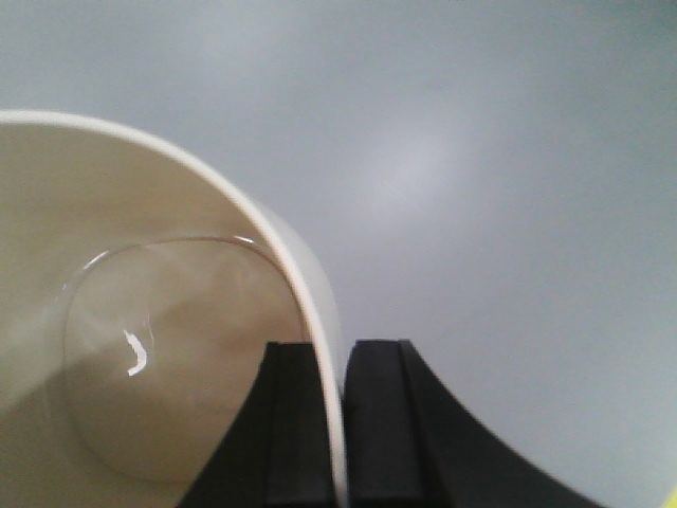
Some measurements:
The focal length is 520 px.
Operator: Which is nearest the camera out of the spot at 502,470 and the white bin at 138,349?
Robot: The spot at 502,470, I think.
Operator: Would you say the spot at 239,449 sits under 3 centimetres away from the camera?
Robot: no
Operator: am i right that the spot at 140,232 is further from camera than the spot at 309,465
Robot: yes
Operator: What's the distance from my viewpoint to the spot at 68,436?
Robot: That's 17.5 centimetres.
